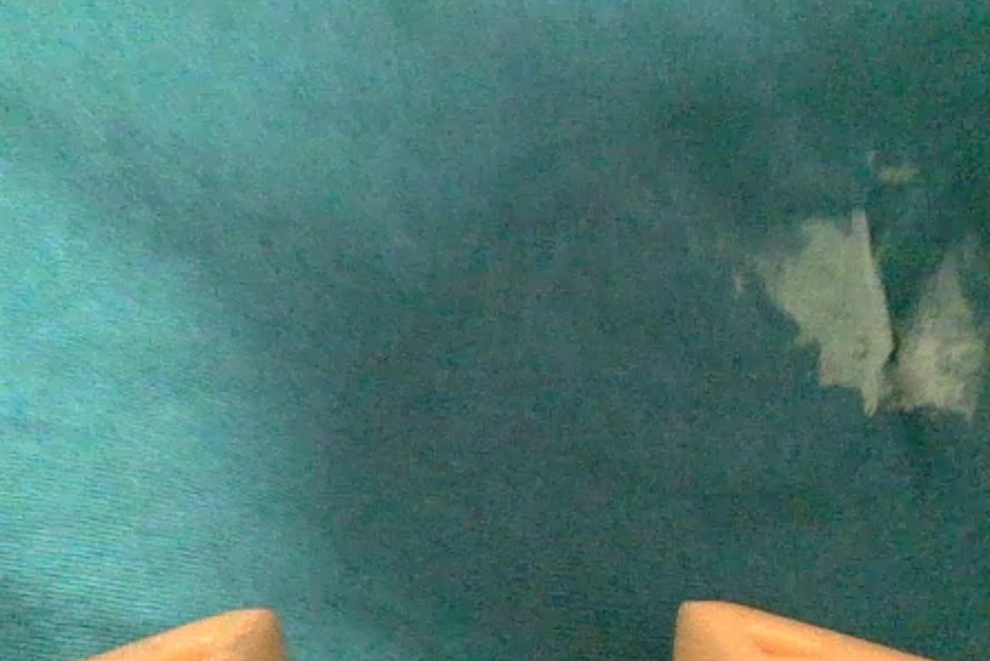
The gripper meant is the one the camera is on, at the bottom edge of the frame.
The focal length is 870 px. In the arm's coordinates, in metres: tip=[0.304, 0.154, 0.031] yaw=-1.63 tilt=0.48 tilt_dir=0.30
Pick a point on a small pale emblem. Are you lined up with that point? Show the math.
Small pale emblem: pixel (864, 319)
Spot straight below the gripper: (488, 628)
Gap right in the image ≈ 0.040 m
Gap up in the image ≈ 0.034 m
Image right, in the arm's axes = (cos(yaw), sin(yaw)) = (cos(-1.63), sin(-1.63)) = (-0.059, -0.998)
Image up, in the arm's axes = (-sin(yaw), cos(yaw)) = (0.998, -0.059)
Move = gap right × image right + gap up × image up = 0.040 × (-0.059, -0.998) + 0.034 × (0.998, -0.059) = (0.032, -0.042) m
New position = tip + move = (0.304, 0.154) + (0.032, -0.042) = (0.336, 0.112) m
Distance to move = √(0.032² + (-0.042)²) = 0.053 m
Lined up (within 0.02 m)? 0.053 ≥ 0.02, so no
